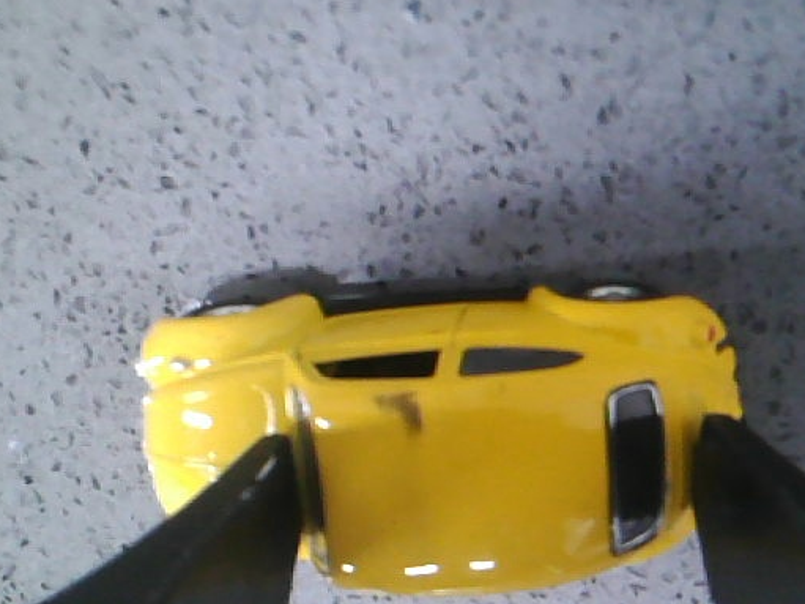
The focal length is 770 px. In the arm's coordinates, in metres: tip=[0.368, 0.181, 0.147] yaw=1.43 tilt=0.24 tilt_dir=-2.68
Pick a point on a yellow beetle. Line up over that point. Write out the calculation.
Yellow beetle: at (492, 440)
Spot straight below the gripper: (509, 485)
Error right in the image ≈ -0.001 m
Error up in the image ≈ 0.010 m
Image right, in the arm's axes = (cos(yaw), sin(yaw)) = (cos(1.43), sin(1.43)) = (0.140, 0.990)
Image up, in the arm's axes = (-sin(yaw), cos(yaw)) = (-0.990, 0.140)
Move = error right × image right + error up × image up = -0.001 × (0.140, 0.990) + 0.010 × (-0.990, 0.140) = (-0.010, 0.000) m
Target = tip + move = (0.368, 0.181) + (-0.010, 0.000) = (0.358, 0.181) m
Distance to move = √((-0.010)² + 0.000²) = 0.010 m
Lined up before moving (within 0.02 m)? 0.010 < 0.02, so yes
